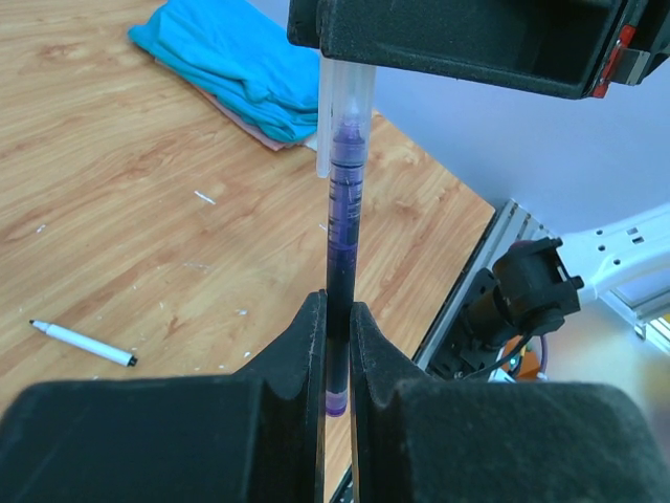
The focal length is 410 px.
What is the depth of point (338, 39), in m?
0.086
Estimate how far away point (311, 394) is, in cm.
8.1
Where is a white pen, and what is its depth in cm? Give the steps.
Position in the image: (85, 343)
Edge pixels: (29, 321), (136, 363)
Span in the image = √((136 − 29)² + (363 − 321)²) = 115 px
Physical span ≈ 8.7 cm
Depth = focal length × physical span ÷ span in the image = 410 × 8.7 ÷ 115 = 31.0 cm
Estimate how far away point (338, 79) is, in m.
0.102
